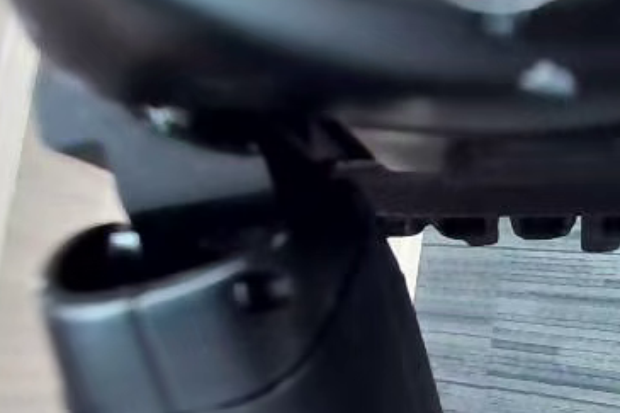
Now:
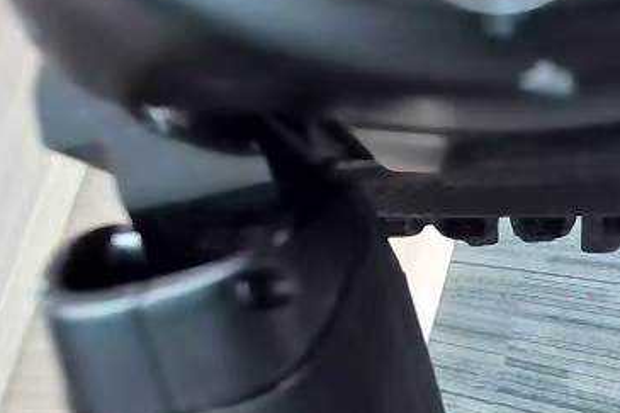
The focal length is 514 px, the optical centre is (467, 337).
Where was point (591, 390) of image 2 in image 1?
[583, 364]
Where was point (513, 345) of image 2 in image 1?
[499, 327]
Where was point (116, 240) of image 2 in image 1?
on the gripper
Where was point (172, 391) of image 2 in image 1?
on the gripper
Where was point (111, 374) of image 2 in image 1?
on the gripper
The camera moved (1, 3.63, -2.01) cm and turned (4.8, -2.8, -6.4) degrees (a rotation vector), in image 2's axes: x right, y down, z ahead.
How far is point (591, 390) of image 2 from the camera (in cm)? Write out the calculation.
In image 1: (583, 364)
Lens distortion: small
With the camera's turn undone = (583, 364) rotated by (-4.8, 2.8, 6.4) degrees = (605, 423)
Shift in y = 423 - 390 = 33 px
Pixels from centre = 423 - 337 = 86 px
Depth = (focal length * move down - pixels from centre * move ahead) / shift = (514 * 3.63 - 86 * (-2.01)) / 33 = (1865.82 - (-172.86)) / 33 = 2038.68 / 33 = 61.8 cm
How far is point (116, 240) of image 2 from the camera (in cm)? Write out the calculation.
In image 1: it moves with the camera, so can't triangulate
Depth by eye ≈ 4.8 cm
